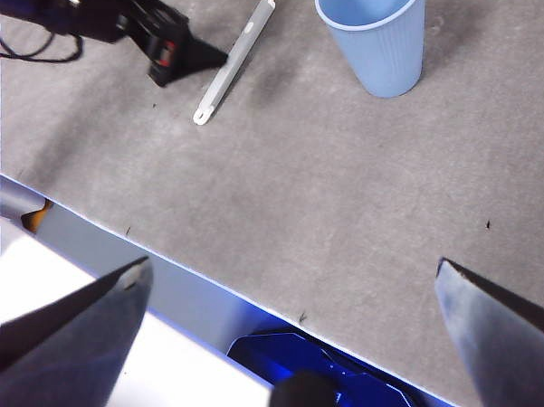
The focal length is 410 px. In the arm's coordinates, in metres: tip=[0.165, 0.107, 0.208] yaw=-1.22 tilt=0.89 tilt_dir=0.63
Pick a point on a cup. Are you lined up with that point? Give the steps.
Cup: at (373, 11)
Going straight down, the gripper lands at: (382, 341)
Offset right in the picture ≈ 0.024 m, after correcting for the viewing angle (in raw pixels, the point is left of the landing spot)
Offset up in the picture ≈ 0.264 m
Picture right, in the arm's axes = (cos(yaw), sin(yaw)) = (cos(-1.22), sin(-1.22)) = (0.344, -0.939)
Picture up, in the arm's axes = (-sin(yaw), cos(yaw)) = (0.939, 0.344)
Move = offset right · picture right + offset up · picture up = 0.024 · (0.344, -0.939) + 0.264 · (0.939, 0.344) = (0.256, 0.068) m
Goal = tip + move = (0.165, 0.107) + (0.256, 0.068) = (0.421, 0.175) m
Length of the move = √(0.256² + 0.068²) = 0.265 m
Lined up (within 0.02 m)? 0.265 ≥ 0.02, so no
